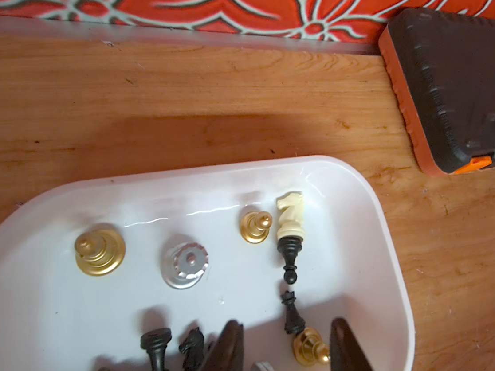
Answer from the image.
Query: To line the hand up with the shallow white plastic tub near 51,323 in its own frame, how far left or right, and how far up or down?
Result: The sideways and vertical offset from the gripper's axis to the shallow white plastic tub near 51,323 is 149 millimeters left and 82 millimeters down.
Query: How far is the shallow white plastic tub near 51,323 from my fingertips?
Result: The distance separating the shallow white plastic tub near 51,323 from the fingertips is 182 millimeters.
